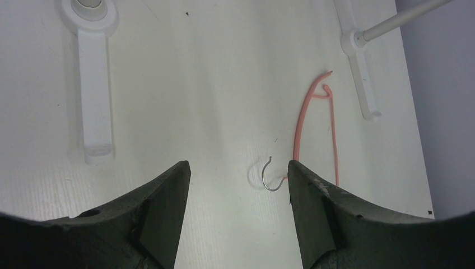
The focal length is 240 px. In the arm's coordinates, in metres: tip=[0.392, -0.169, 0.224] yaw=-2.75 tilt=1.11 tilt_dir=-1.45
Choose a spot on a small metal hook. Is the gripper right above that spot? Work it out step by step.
Small metal hook: at (271, 190)
Going straight down, the gripper lands at: (168, 170)
Error right in the image ≈ 0.173 m
Error up in the image ≈ -0.032 m
Image right, in the arm's axes = (cos(yaw), sin(yaw)) = (cos(-2.75), sin(-2.75)) = (-0.924, -0.382)
Image up, in the arm's axes = (-sin(yaw), cos(yaw)) = (0.382, -0.924)
Move = error right × image right + error up × image up = 0.173 × (-0.924, -0.382) + (-0.032) × (0.382, -0.924) = (-0.172, -0.037) m
New position = tip + move = (0.392, -0.169) + (-0.172, -0.037) = (0.220, -0.206) m
Distance to move = √((-0.172)² + (-0.037)²) = 0.176 m
Lined up (within 0.02 m)? 0.176 ≥ 0.02, so no
